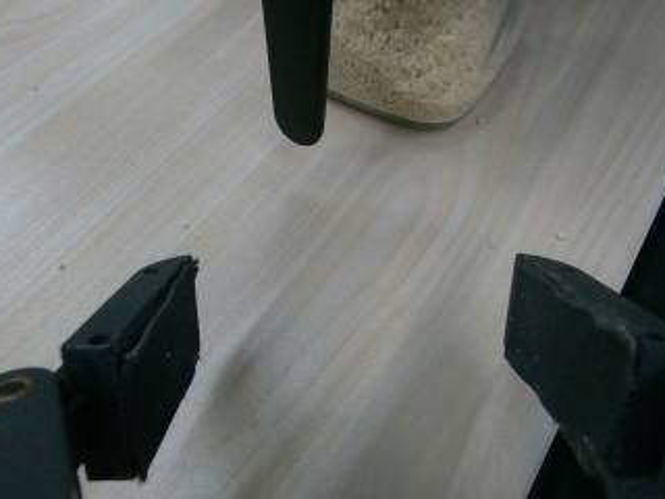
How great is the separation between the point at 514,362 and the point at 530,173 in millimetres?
72

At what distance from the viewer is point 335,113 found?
16.2 cm

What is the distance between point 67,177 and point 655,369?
0.167 m

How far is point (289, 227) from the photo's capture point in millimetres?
139

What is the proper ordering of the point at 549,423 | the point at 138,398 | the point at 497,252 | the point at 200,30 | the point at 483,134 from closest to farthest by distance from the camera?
the point at 138,398, the point at 549,423, the point at 497,252, the point at 483,134, the point at 200,30

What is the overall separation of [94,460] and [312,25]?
0.307ft

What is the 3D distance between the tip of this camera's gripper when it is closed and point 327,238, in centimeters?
2.7

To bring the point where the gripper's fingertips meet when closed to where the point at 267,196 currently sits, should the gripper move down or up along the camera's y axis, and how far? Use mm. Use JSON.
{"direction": "up", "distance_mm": 25}

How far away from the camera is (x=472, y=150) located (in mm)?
151

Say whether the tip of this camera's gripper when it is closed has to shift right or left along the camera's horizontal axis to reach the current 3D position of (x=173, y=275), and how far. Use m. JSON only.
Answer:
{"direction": "left", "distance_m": 0.036}

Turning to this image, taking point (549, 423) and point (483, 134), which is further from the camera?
point (483, 134)

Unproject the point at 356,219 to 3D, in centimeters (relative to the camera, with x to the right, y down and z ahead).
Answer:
(0.7, -0.9, 14.0)

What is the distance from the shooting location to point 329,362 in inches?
4.67

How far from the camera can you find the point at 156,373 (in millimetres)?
74

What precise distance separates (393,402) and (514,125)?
0.336ft

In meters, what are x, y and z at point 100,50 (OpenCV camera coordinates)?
(-0.096, -0.082, 0.183)

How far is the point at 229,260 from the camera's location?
13.4 cm

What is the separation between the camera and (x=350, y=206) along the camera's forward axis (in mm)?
142

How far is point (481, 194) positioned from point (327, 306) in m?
0.061

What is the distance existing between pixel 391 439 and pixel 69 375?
2.95 inches

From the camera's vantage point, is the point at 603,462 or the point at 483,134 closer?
the point at 603,462

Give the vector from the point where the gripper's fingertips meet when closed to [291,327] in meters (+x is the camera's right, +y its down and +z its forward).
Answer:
(-0.017, 0.014, 0.010)

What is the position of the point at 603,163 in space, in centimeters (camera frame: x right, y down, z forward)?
(8.7, -2.8, 14.7)

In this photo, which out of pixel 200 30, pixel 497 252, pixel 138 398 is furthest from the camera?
pixel 200 30

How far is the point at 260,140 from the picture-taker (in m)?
0.157

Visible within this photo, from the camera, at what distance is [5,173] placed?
0.501ft

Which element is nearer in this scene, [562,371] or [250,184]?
[562,371]
